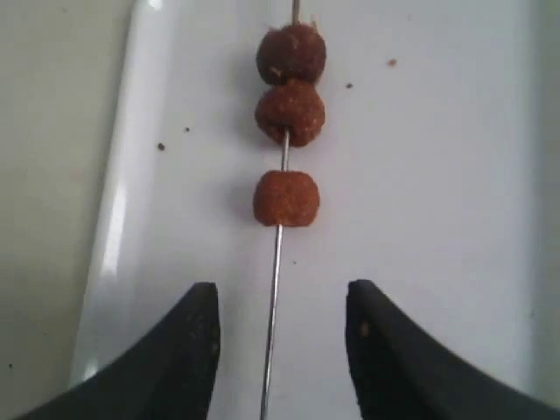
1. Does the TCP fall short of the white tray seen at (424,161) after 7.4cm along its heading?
No
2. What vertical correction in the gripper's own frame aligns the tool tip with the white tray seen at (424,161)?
Up: 2.7cm
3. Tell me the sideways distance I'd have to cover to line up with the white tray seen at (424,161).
Right: 5.5cm
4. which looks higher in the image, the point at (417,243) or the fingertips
The point at (417,243)
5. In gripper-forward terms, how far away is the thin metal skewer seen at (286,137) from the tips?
6.2cm
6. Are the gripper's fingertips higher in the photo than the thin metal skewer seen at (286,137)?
No
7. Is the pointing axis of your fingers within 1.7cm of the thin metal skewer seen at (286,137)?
No
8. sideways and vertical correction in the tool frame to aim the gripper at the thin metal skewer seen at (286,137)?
Right: 0.2cm, up: 3.6cm
